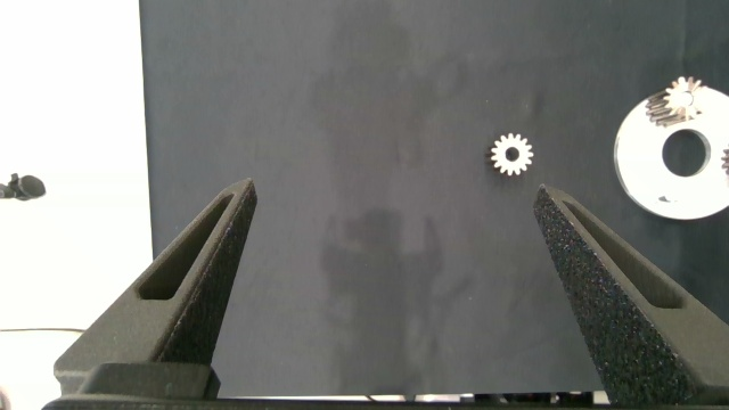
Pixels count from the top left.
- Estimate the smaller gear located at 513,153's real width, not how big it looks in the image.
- About 4.0 cm.
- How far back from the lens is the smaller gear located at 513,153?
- 38.4 cm or so.
